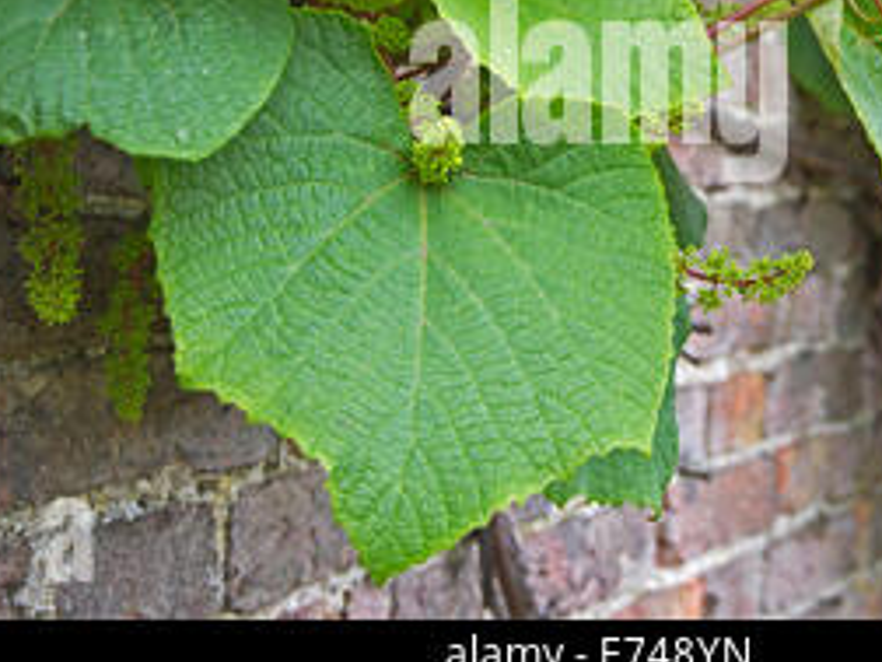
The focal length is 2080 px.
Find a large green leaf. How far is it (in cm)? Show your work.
Location: (418, 302)
Endpoints: (159, 169), (656, 422)
Apparent span = sqrt((656 - 159)^2 + (422 - 169)^2) = 558 px
Real span ≈ 27.2 cm
Depth = focal length * real span / apparent span = 2080 * 27.2 / 558 = 101.4 cm
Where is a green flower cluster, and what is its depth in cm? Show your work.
Location: (50, 229)
Endpoints: (43, 141), (57, 323)
Apparent span = sqrt((57 - 43)^2 + (323 - 141)^2) = 183 px
Real span ≈ 9.4 cm
Depth = focal length * real span / apparent span = 2080 * 9.4 / 183 = 106.8 cm
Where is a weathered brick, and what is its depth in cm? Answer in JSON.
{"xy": [75, 439], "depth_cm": 118.1}
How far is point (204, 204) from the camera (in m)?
1.007
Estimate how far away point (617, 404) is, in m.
1.022
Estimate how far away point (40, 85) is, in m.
0.950
